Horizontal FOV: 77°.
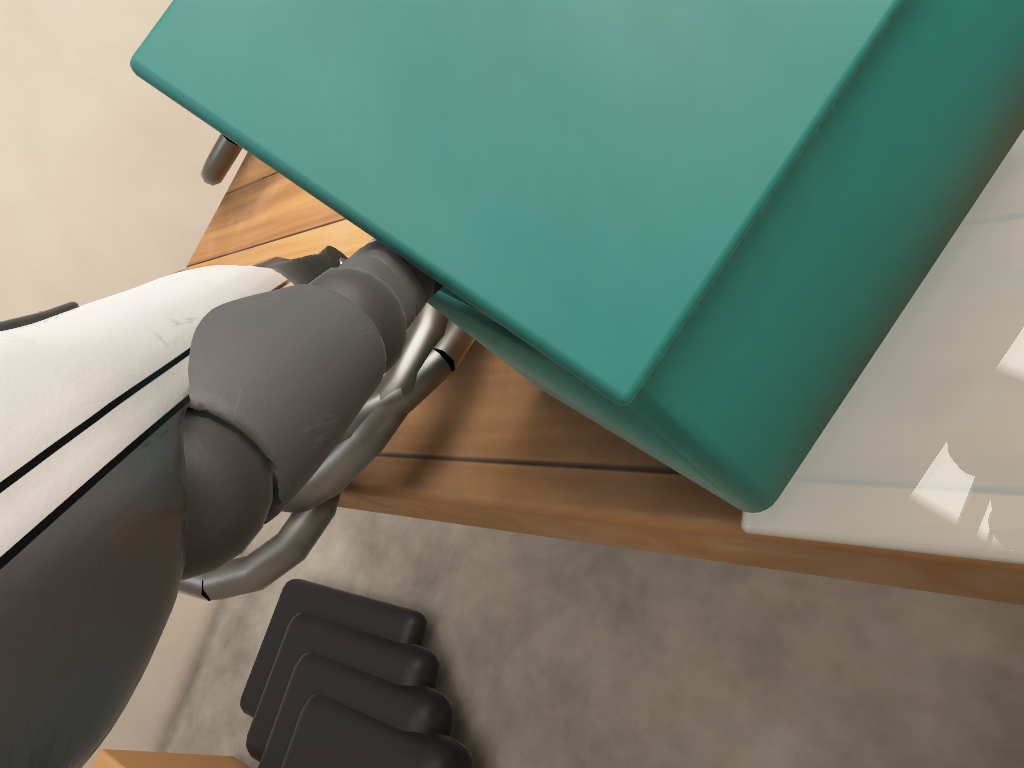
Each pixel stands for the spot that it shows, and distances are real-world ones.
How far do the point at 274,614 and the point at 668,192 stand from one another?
1579 mm

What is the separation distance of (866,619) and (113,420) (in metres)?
1.007

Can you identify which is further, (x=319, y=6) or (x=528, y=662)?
(x=528, y=662)

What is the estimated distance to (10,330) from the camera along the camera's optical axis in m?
0.076

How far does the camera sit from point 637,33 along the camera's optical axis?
5.15 inches

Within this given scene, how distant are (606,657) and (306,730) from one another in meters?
0.582

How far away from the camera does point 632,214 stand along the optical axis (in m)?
0.129

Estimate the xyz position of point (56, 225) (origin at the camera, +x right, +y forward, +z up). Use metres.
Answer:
(-1.022, 1.450, 0.356)

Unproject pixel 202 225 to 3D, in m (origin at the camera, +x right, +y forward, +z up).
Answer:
(-0.819, 1.710, 0.419)

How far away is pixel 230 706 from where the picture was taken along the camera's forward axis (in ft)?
4.979

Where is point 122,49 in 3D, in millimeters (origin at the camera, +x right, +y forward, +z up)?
(-945, 1569, 812)

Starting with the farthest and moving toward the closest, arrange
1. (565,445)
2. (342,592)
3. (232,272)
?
(342,592) > (565,445) > (232,272)

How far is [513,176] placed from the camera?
0.130 meters

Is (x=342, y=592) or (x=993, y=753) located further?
(x=342, y=592)

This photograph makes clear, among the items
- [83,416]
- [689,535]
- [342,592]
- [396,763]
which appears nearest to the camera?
[83,416]

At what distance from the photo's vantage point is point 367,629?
4.259 feet

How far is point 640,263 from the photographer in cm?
12.9

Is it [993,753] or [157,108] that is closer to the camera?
[993,753]

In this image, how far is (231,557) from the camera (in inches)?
3.28

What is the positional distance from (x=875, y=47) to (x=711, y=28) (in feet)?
0.135

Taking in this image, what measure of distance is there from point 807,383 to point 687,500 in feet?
0.205

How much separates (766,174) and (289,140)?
0.315 feet

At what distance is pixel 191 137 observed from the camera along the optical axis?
1.694 meters
